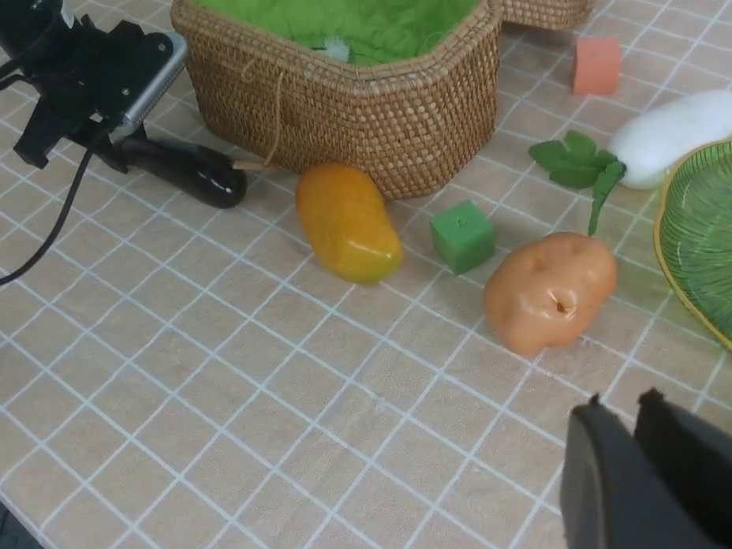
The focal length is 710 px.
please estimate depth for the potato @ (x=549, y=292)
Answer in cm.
~45.6 cm
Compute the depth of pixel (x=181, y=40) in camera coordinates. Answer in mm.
~542 mm
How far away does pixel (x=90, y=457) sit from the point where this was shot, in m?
~0.476 m
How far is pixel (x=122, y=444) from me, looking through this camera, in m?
~0.479 m
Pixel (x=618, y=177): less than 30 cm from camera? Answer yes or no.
no
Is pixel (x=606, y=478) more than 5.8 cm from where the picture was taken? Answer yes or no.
yes
